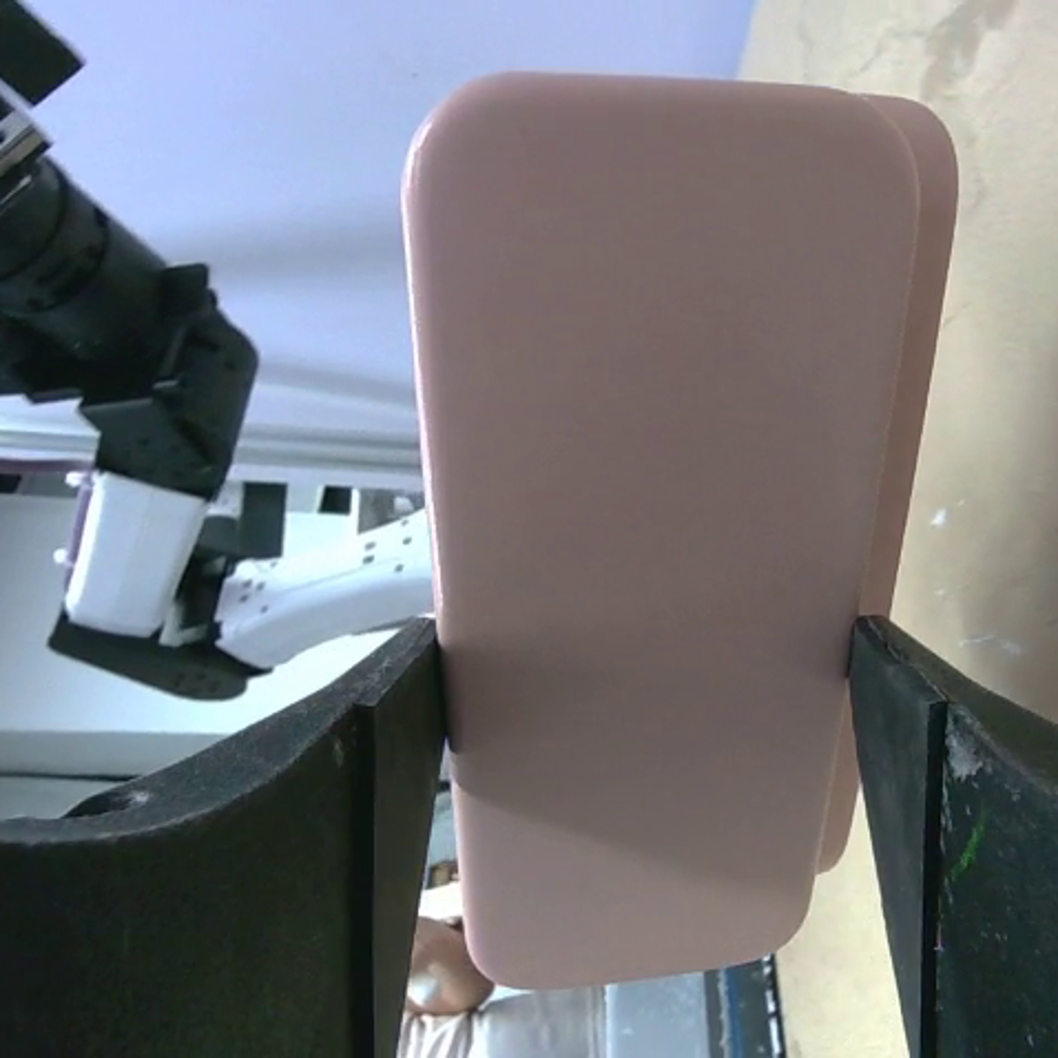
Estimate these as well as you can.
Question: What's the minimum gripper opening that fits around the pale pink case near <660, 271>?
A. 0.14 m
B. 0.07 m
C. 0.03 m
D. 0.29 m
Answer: B. 0.07 m

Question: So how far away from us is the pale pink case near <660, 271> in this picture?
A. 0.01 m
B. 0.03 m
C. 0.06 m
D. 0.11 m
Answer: D. 0.11 m

